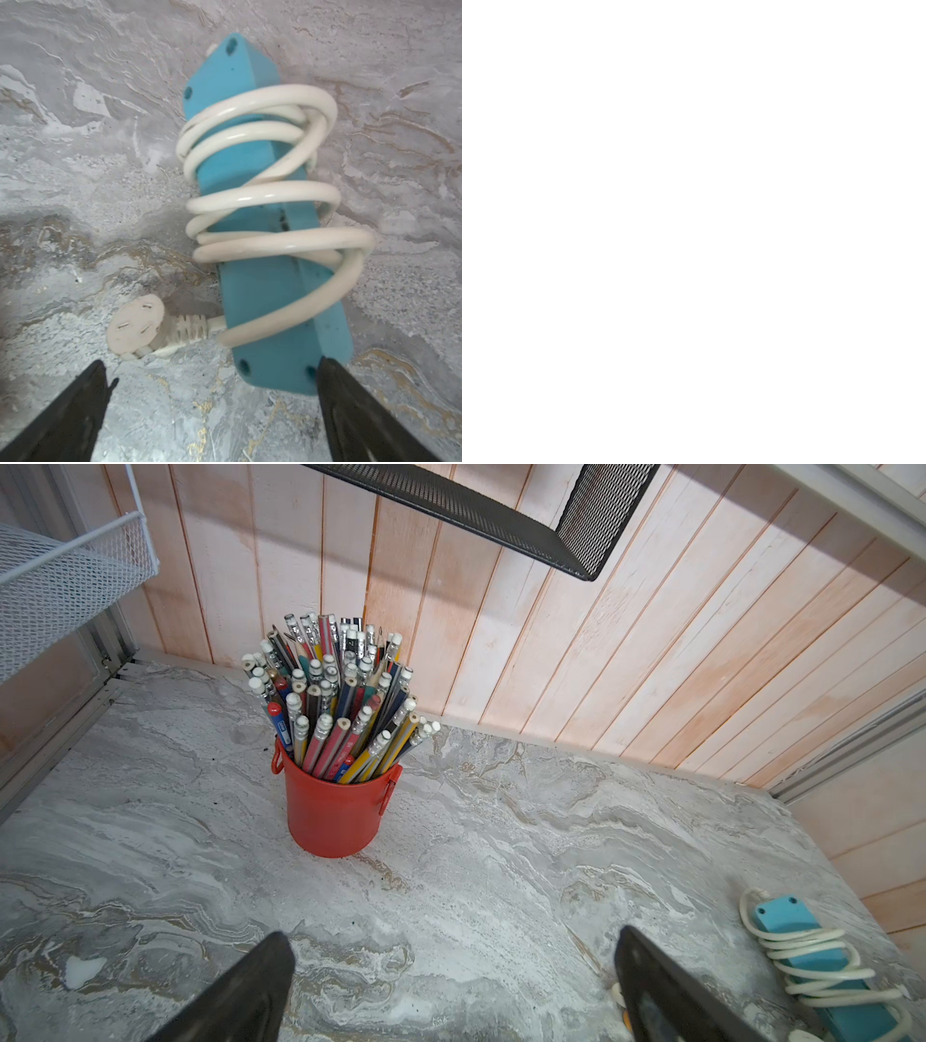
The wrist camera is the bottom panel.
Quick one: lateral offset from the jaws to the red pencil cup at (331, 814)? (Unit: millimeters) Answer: Left by 97 mm.
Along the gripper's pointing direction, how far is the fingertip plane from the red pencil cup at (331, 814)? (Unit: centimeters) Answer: 14.8 cm.
